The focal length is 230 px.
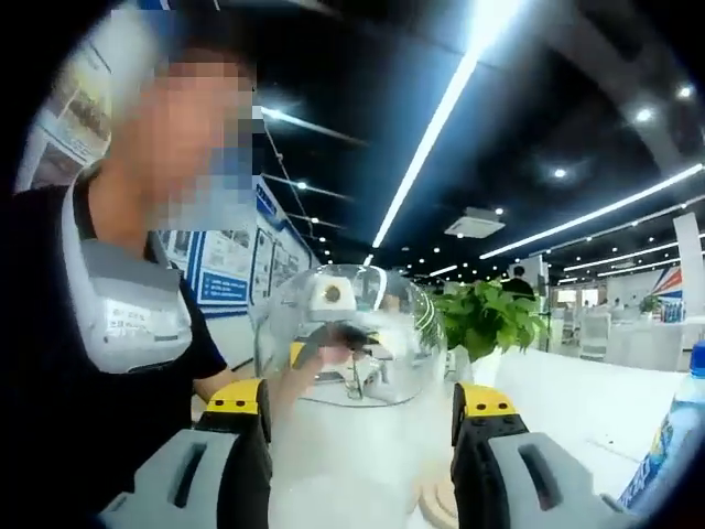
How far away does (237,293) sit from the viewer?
2.46m

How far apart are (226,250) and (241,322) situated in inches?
35.15

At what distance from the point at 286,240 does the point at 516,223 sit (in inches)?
171.11

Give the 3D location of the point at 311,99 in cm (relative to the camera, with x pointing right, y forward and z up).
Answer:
(-53.5, 192.4, 179.1)

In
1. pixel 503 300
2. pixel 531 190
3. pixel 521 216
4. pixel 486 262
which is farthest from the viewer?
pixel 486 262

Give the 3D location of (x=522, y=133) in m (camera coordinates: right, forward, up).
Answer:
(1.766, 1.785, 1.508)

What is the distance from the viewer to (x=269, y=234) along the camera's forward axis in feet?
11.27

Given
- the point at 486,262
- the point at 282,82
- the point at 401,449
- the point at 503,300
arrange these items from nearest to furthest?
the point at 401,449 < the point at 503,300 < the point at 282,82 < the point at 486,262

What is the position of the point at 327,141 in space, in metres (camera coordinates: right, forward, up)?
(-0.430, 2.573, 1.609)

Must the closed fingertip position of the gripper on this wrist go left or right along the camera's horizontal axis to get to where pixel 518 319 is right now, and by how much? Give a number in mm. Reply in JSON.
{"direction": "right", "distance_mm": 385}

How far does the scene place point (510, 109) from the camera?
1552 millimetres

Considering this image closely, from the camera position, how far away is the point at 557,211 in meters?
2.75

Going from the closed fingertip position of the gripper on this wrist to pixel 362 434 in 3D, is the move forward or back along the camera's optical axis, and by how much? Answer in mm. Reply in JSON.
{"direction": "forward", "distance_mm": 214}

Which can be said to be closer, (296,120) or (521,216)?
(296,120)

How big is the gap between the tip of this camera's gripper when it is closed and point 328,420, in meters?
0.36

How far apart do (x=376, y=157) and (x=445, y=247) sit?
3.00 metres

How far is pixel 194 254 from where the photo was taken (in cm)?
158.4

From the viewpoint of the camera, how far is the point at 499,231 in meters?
3.95

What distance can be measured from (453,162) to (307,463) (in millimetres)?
3156

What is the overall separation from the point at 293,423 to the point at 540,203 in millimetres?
4043

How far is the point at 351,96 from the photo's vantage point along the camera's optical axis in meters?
1.85

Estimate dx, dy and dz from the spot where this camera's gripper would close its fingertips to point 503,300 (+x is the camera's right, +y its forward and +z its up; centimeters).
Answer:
(36.4, 40.7, -2.3)

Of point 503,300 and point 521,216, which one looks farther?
point 521,216

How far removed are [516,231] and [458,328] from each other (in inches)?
168.72

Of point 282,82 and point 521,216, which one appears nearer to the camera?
point 282,82

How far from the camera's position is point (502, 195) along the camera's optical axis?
9.717 feet

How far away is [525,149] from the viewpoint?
197.6cm
